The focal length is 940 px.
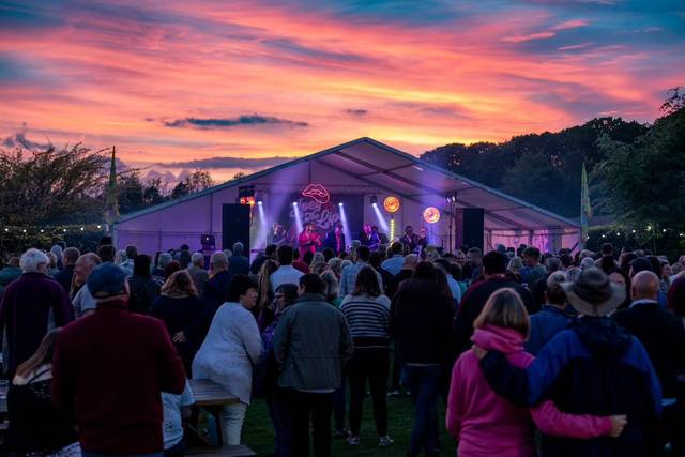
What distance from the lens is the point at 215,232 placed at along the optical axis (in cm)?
2831

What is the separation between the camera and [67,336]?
3904mm

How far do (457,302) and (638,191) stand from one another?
2224 centimetres

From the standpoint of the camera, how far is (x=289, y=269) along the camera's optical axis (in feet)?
30.1

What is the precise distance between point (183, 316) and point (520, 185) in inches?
2403

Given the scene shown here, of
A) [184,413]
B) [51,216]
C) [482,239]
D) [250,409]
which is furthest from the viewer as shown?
[51,216]

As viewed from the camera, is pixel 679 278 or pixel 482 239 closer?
pixel 679 278

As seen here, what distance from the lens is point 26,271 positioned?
698cm

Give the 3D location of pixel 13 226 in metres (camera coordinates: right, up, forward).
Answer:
(-9.61, 0.06, 27.44)

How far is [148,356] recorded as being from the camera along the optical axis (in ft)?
12.7

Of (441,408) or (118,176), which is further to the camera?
(118,176)

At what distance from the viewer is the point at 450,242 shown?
28297 millimetres

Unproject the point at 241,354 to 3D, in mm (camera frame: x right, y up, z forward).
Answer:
(-707, -883, 6570)

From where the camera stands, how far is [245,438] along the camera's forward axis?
855 cm

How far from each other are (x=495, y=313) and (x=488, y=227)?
28.6 m

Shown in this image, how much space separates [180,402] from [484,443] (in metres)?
2.14

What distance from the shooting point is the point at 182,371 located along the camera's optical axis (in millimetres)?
3998

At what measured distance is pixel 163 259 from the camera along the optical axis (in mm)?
11070

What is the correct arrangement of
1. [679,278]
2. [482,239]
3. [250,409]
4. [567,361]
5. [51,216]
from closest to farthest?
[567,361] → [679,278] → [250,409] → [482,239] → [51,216]

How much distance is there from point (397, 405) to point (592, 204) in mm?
50496

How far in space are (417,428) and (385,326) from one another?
3.36 feet

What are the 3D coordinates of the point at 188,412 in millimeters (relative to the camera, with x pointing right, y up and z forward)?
(-904, -1084, 5531)

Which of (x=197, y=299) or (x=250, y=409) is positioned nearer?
(x=197, y=299)
